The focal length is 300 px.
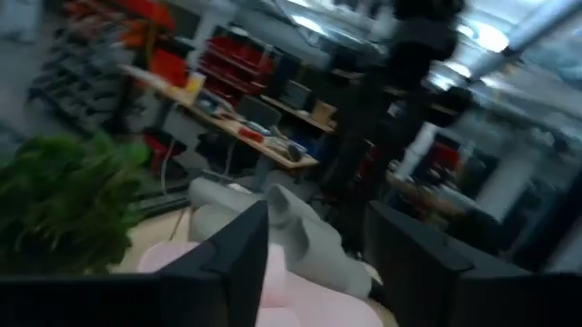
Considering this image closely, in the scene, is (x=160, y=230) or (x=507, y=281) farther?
(x=160, y=230)

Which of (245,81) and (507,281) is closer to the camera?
(507,281)

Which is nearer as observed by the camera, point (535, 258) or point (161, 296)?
point (161, 296)

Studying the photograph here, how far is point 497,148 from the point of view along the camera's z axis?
4.05 metres

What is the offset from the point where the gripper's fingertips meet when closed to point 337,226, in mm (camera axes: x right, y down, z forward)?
(103, 134, 635)

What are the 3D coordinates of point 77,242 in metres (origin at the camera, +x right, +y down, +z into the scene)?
(-0.240, 0.085, 0.325)

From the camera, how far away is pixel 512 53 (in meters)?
2.42

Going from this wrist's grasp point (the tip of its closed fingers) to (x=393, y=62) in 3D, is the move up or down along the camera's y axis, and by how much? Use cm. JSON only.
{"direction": "up", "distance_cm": 15.2}

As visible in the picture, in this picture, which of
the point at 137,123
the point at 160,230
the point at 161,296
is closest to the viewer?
the point at 161,296

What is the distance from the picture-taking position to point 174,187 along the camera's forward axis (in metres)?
2.75

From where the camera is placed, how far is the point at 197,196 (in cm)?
42.8

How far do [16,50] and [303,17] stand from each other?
3736 millimetres

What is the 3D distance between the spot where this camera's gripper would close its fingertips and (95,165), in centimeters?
30.3

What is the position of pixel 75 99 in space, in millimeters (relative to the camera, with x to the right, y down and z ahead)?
(-2074, -638, 2786)

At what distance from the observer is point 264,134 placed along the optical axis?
2.51 meters

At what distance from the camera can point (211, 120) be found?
2286 millimetres

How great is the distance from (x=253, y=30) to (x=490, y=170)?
422.7cm

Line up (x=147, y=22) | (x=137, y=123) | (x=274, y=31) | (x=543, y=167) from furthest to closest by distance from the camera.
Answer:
(x=274, y=31) → (x=543, y=167) → (x=137, y=123) → (x=147, y=22)

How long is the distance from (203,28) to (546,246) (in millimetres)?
5497

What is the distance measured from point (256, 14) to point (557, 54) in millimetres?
4077

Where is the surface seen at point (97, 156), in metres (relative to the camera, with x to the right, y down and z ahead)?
(-0.216, -0.010, 0.323)

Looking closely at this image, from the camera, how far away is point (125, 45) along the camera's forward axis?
2.65m

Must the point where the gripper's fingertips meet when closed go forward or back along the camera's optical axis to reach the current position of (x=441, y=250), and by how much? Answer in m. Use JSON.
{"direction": "back", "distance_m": 0.042}

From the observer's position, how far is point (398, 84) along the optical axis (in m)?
0.37

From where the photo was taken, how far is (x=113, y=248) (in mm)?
371

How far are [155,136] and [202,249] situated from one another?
9.882ft

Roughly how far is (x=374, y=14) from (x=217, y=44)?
2.58m
